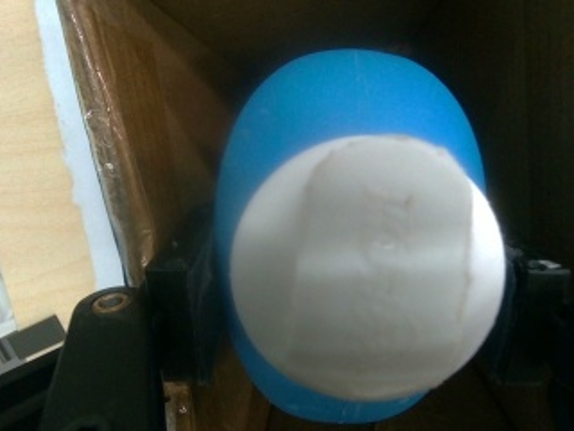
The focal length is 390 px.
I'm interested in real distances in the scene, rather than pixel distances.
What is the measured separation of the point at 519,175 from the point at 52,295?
311mm

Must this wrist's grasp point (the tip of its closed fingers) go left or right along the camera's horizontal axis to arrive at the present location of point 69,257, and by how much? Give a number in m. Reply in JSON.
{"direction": "left", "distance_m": 0.169}

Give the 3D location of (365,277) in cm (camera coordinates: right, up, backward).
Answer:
(1.2, -1.0, -6.1)

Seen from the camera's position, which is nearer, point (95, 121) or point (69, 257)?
point (95, 121)

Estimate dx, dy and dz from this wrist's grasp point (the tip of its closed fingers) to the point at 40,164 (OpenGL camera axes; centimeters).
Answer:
(-18.3, 4.3, -16.0)

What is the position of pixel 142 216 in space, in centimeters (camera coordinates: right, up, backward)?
(-2.6, 0.0, -7.2)

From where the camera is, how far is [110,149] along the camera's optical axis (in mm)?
79

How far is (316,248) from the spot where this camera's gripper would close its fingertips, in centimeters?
5.3

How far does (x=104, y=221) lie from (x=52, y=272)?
0.068m

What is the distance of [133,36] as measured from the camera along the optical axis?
0.258 ft

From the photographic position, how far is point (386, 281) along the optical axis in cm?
6.0

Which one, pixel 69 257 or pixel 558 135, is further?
pixel 69 257

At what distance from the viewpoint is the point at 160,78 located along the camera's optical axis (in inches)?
4.04

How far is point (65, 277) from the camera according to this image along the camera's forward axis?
28.7cm

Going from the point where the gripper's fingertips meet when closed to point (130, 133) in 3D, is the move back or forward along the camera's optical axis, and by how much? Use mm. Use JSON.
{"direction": "back", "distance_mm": 31}

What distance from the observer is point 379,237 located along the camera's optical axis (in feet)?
0.197

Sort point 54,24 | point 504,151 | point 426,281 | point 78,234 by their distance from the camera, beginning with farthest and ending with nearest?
1. point 78,234
2. point 54,24
3. point 504,151
4. point 426,281

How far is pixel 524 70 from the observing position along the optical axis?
91mm

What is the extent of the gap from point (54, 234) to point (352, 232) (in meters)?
0.282

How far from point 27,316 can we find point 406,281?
33.0cm

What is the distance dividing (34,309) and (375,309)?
1.042 feet

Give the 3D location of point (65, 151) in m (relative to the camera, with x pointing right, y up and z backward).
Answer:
(-0.146, 0.042, -0.261)

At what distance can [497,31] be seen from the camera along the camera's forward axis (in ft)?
0.333

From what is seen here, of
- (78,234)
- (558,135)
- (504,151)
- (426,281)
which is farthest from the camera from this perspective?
(78,234)

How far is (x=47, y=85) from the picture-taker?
0.261 m

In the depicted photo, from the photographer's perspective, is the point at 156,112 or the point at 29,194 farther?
the point at 29,194
